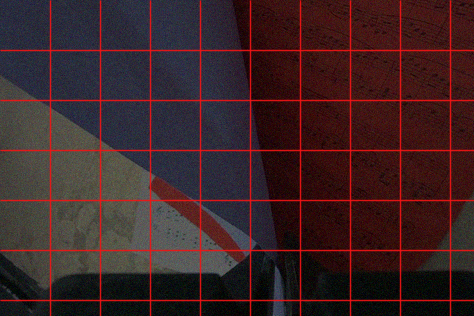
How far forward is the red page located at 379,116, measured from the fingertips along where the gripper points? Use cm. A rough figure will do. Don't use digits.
seven centimetres

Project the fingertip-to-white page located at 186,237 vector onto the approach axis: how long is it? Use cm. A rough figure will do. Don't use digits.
seven centimetres

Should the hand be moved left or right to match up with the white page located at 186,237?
left

